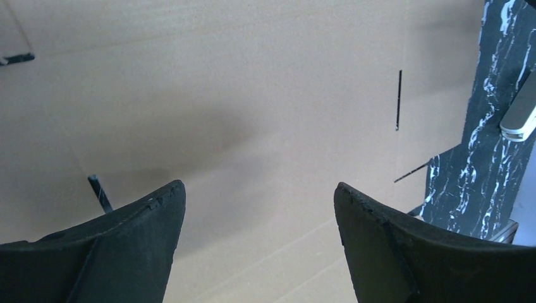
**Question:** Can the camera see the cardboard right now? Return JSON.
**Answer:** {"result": true}

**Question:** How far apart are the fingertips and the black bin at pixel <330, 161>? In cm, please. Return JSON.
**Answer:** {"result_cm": null}

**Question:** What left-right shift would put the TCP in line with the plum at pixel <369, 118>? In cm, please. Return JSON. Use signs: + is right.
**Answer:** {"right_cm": null}

